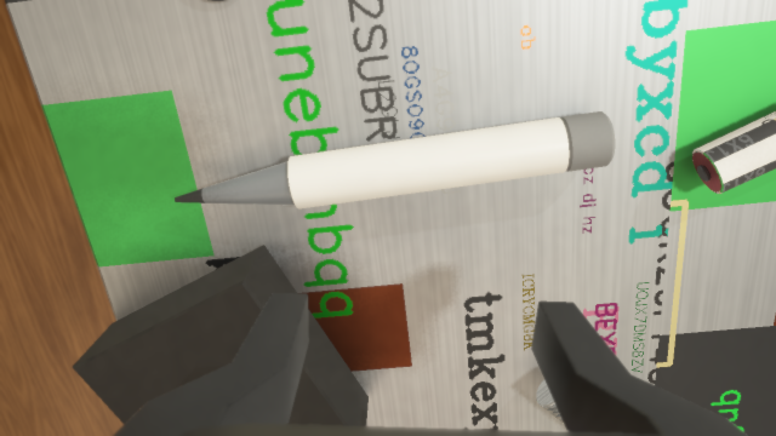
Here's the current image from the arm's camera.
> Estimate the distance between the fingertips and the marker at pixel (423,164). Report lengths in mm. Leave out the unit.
43
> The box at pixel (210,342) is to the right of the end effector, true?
No.
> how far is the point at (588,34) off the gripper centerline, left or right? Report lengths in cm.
right: 4.7
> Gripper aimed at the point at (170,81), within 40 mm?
No.
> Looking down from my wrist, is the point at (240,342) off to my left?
Yes.
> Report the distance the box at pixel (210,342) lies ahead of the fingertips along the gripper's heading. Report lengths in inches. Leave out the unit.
0.8
